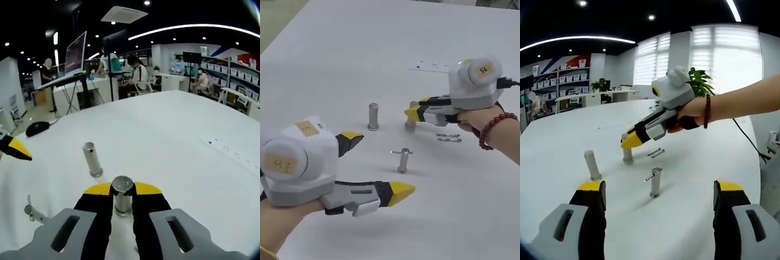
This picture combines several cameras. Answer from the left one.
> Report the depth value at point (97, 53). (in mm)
4300mm, roughly.
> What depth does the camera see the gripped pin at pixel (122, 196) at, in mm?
Depth: 101mm.
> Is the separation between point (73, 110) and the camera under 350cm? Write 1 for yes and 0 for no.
1
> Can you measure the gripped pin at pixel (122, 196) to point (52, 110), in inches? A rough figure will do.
Looks like 145in.
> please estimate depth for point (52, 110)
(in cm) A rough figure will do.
Looks like 289cm.
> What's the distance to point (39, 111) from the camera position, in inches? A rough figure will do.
Maybe 118in.
